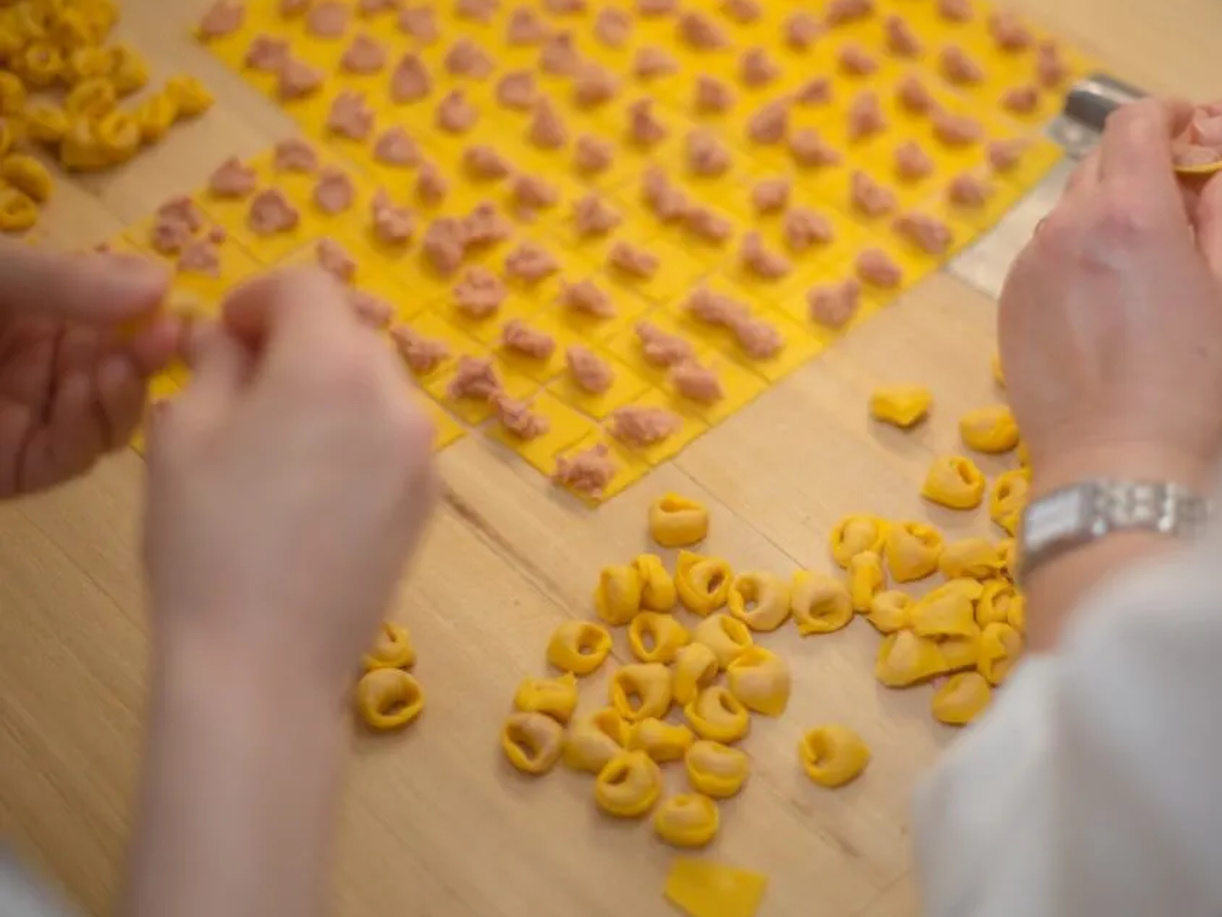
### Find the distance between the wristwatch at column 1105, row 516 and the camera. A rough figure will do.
About 26 in

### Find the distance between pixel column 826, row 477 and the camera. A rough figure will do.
About 36 in

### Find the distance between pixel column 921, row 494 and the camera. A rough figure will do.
About 36 in

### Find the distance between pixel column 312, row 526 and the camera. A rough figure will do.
About 22 in

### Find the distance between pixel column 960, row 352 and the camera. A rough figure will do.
About 38 in

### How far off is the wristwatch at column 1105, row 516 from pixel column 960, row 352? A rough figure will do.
About 12 in

